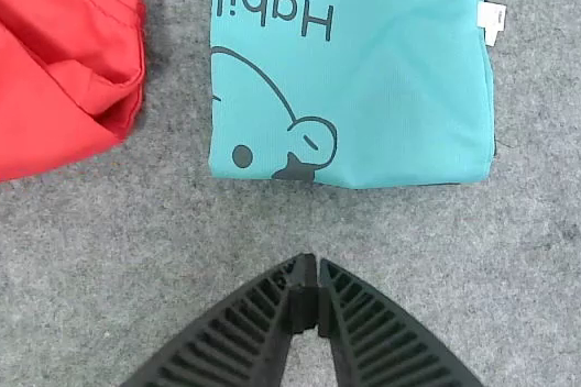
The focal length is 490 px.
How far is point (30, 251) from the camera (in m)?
0.25
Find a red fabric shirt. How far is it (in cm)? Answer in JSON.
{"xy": [65, 4], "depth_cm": 23.1}
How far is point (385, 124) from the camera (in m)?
0.25
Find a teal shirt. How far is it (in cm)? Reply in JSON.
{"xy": [353, 81], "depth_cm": 25.7}
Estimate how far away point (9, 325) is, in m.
0.24
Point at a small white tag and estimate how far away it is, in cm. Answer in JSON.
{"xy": [490, 13], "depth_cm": 26.2}
